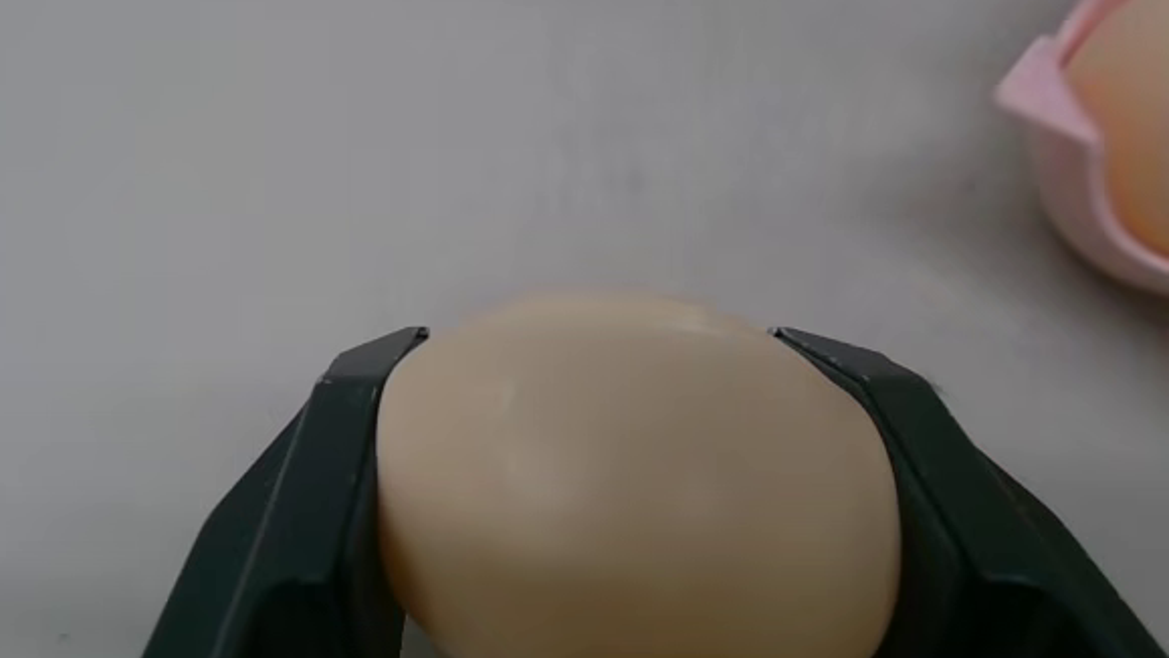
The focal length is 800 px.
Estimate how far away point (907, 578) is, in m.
0.07
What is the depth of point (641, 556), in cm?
6.0
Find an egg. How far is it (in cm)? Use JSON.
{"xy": [641, 521], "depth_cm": 6.1}
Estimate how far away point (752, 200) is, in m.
0.11
